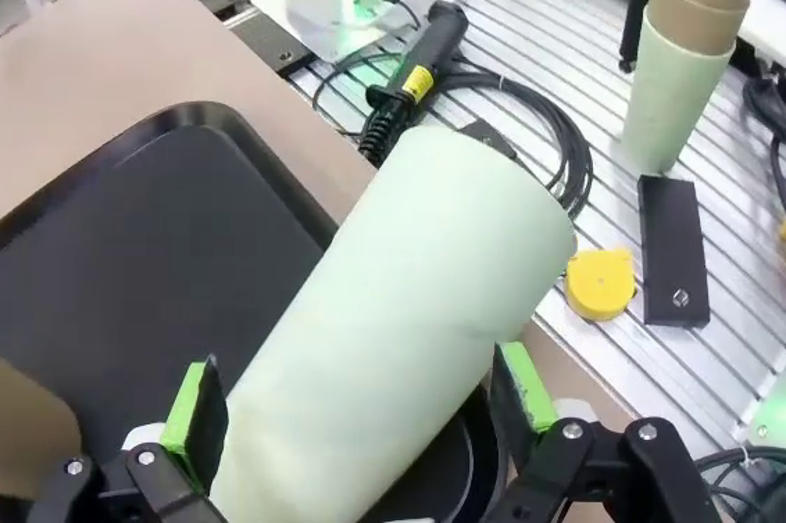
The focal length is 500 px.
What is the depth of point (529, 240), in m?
0.16
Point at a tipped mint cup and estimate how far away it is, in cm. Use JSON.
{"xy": [410, 273], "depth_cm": 15.5}
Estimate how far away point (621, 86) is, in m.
0.53
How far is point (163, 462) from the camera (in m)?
0.09
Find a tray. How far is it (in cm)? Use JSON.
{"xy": [92, 273], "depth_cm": 27.9}
